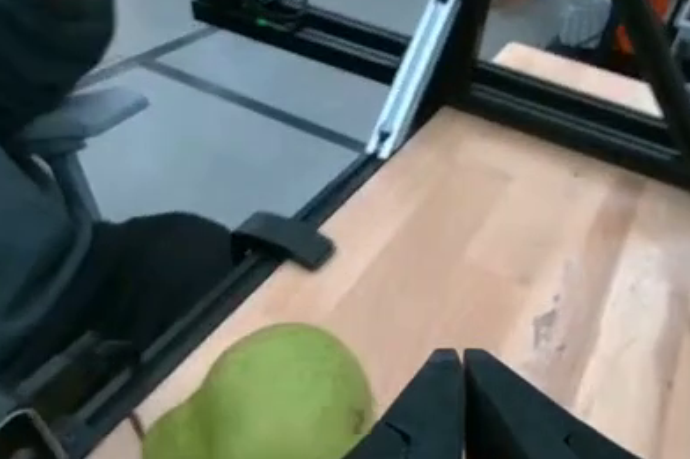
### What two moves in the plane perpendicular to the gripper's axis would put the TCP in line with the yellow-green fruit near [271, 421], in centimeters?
left by 5.5, down by 5.8

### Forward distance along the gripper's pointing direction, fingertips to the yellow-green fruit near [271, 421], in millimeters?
68

